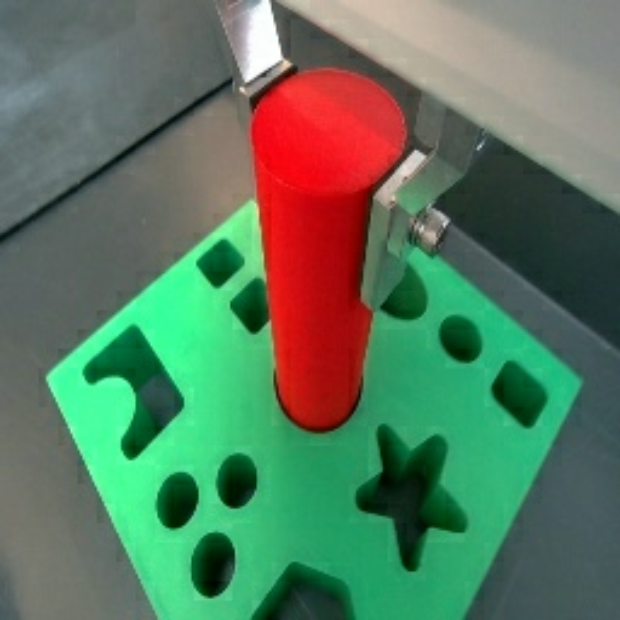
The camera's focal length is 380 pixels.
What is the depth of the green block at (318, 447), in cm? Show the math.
Real span ≈ 25.1 cm
Edges: (98, 334), (501, 541)
Span in pixels = √((501 - 98)² + (541 - 334)²) = 453 px
Depth = focal length · real span / span in pixels = 380 · 25.1 / 453 = 21.1 cm
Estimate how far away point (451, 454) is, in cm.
20.7
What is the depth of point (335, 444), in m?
0.211
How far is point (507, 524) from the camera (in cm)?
19.1
